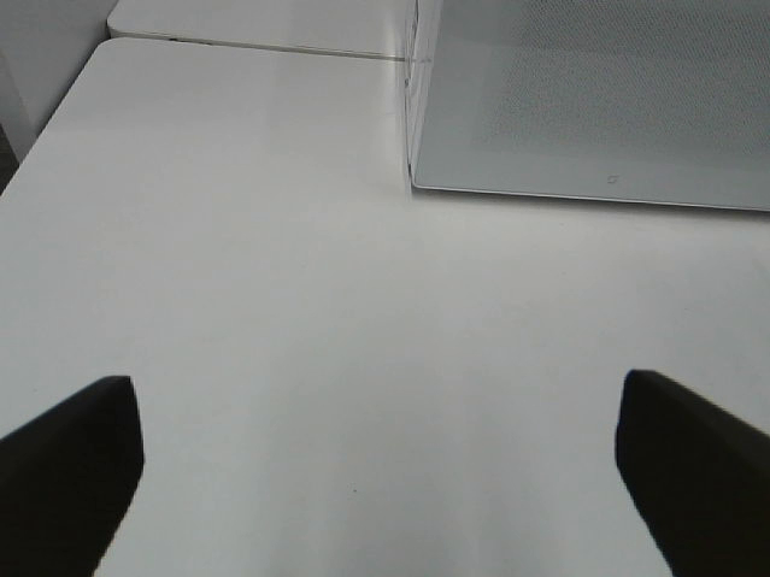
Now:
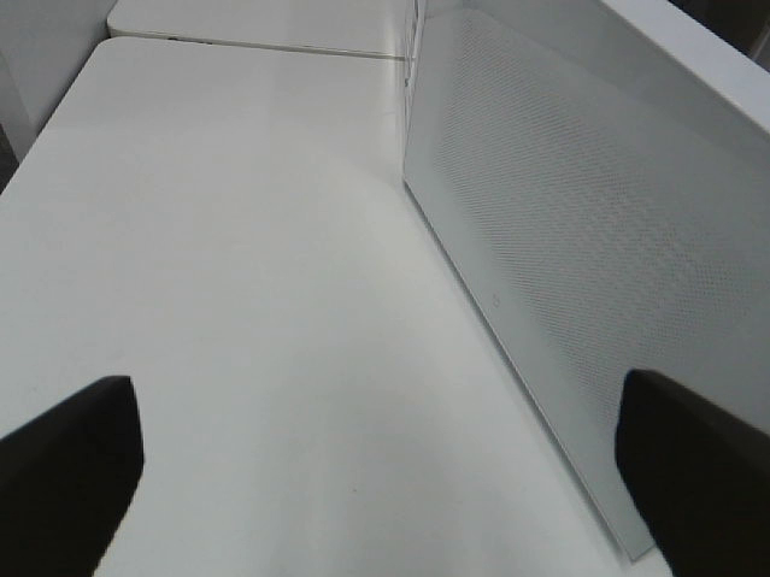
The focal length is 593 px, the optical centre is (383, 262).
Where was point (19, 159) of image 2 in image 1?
[19, 160]
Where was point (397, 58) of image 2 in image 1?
[397, 58]
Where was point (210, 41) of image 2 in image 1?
[210, 42]
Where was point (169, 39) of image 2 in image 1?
[169, 39]
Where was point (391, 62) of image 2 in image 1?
[390, 62]
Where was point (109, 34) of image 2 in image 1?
[109, 34]
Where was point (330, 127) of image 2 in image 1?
[330, 127]
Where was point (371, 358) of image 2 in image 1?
[372, 359]
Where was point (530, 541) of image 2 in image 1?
[531, 542]
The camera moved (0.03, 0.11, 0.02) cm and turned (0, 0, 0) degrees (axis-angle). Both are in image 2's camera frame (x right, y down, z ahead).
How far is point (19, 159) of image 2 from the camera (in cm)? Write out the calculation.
Same point in image 1: (19, 160)
Lens distortion: small
Without the rotation = (19, 160) rotated by (0, 0, 0) degrees = (19, 160)
Parallax in y = 160 - 159 = 1 px, too small to triangulate
Depth by eye: about 54.2 cm
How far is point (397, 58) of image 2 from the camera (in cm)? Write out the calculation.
Same point in image 1: (397, 58)
Lens distortion: small
Without the rotation = (397, 58) rotated by (0, 0, 0) degrees = (397, 58)
Parallax in x = 397 - 397 = 0 px, too small to triangulate
Depth by eye: about 66.3 cm
